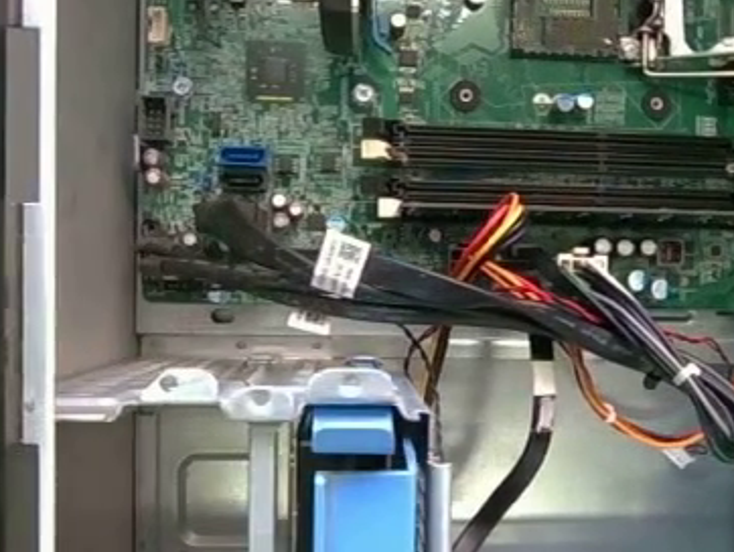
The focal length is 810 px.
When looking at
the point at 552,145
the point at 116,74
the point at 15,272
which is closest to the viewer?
the point at 15,272

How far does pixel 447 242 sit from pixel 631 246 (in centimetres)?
6.9

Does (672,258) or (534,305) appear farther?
(672,258)

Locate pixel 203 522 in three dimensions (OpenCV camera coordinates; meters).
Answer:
(-0.063, 0.096, 0.314)

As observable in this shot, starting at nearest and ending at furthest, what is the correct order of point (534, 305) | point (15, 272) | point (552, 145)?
1. point (15, 272)
2. point (534, 305)
3. point (552, 145)

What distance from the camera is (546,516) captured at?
32.2 cm

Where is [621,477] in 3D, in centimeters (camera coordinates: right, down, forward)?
(10.5, 8.4, 32.3)

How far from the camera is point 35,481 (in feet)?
0.494

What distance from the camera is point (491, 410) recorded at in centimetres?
32.3

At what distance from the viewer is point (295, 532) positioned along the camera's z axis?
16.7 centimetres

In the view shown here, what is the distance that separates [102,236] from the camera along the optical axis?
0.862 ft

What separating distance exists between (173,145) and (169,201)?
0.021 metres

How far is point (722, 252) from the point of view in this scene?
0.310 m

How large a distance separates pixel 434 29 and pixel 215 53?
0.082 meters

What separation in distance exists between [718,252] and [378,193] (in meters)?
0.138

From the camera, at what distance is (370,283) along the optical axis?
234 mm

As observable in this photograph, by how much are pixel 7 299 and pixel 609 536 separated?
0.859ft

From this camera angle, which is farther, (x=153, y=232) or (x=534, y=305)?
(x=153, y=232)

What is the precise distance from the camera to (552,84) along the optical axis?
0.309 metres

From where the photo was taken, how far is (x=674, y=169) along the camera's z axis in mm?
302

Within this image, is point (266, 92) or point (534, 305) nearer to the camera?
point (534, 305)

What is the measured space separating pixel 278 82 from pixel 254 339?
0.098 meters

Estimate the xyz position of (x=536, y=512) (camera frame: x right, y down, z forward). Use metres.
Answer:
(0.070, 0.097, 0.322)
